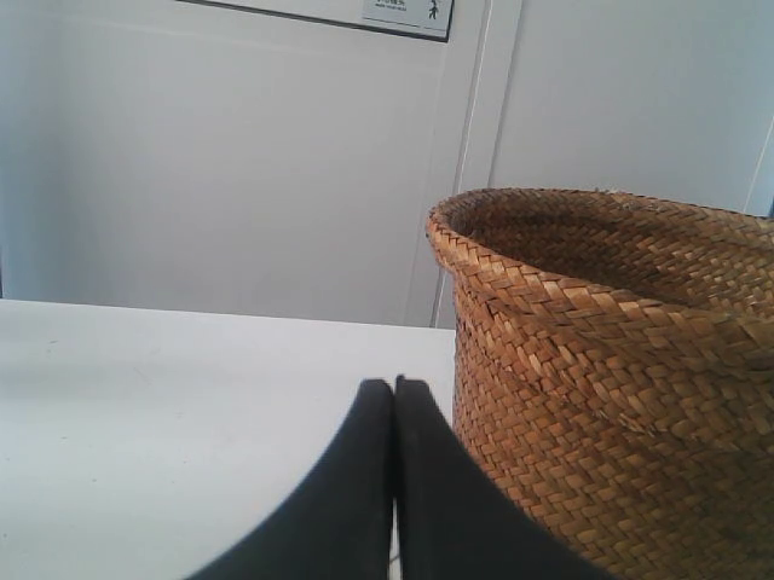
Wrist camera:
[request] Compute the distance between the fingertips and the basket near x=605, y=364.
[reply] 5.8 inches.
